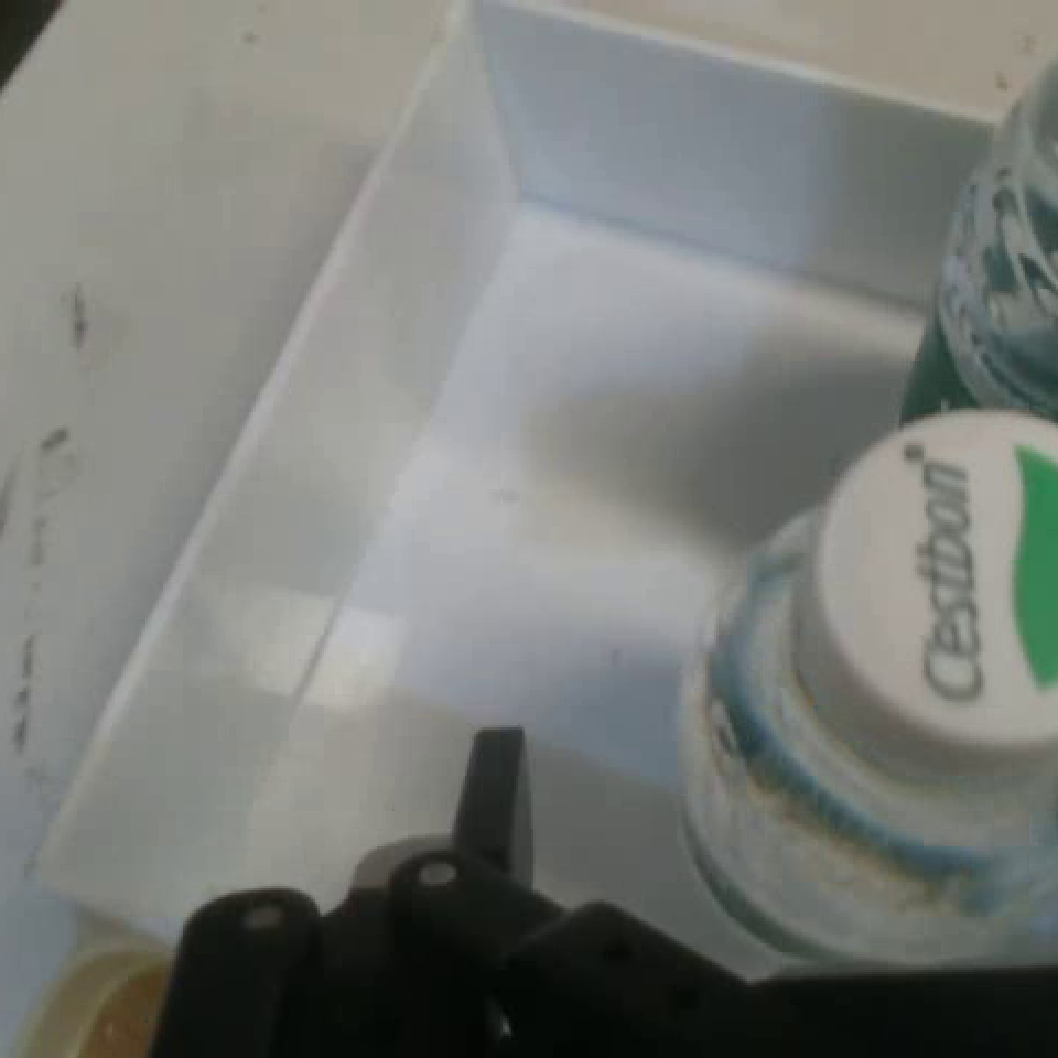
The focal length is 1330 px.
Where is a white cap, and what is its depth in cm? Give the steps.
Position in the image: (984, 589)
Endpoints: (983, 413), (983, 770)
Span in the image = 770 − 413 = 357 px
Real span ≈ 3.3 cm
Depth = focal length × real span ÷ span in the image = 1330 × 3.3 ÷ 357 = 12.3 cm
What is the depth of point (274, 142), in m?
0.37
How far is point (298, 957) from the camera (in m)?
0.11
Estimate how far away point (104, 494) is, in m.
0.34
